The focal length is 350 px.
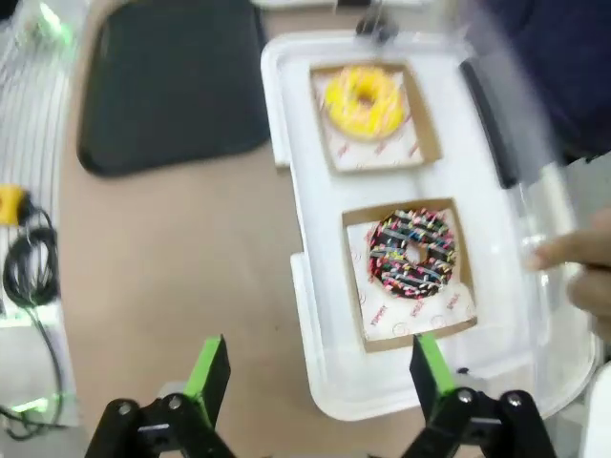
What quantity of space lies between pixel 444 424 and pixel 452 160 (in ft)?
1.220

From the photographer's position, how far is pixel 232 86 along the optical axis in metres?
0.398

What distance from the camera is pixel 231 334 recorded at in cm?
34.5

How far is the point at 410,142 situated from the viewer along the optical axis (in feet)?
1.261

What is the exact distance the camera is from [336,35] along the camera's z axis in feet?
1.283

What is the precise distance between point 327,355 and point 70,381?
448 millimetres

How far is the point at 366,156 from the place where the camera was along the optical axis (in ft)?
1.241

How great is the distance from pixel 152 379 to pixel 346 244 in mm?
260

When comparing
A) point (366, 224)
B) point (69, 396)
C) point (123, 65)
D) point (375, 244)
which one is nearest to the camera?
point (375, 244)

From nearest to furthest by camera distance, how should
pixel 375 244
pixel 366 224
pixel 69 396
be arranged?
pixel 375 244
pixel 366 224
pixel 69 396

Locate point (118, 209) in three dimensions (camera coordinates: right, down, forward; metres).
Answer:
(-0.220, -0.031, 0.362)

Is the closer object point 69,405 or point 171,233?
point 171,233

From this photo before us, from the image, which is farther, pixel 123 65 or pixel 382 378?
pixel 123 65

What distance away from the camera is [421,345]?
0.387 ft

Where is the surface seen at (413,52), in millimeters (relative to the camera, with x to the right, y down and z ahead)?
(149, -253, 412)

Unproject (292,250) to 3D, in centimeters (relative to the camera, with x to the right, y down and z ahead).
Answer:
(-1.4, 1.5, 36.4)

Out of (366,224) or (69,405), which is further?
(69,405)

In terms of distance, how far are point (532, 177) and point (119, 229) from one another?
494mm

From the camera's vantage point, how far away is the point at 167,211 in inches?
14.35

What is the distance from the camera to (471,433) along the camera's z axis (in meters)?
0.079

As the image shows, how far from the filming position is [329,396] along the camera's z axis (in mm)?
316

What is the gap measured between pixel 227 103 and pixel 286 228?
17.3 cm

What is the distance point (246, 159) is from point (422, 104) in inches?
8.55
